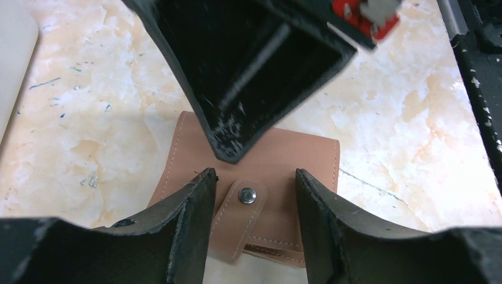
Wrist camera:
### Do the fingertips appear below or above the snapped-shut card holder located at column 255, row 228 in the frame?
above

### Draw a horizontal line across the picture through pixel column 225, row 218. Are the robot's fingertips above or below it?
above

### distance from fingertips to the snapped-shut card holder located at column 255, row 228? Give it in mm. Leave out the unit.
30

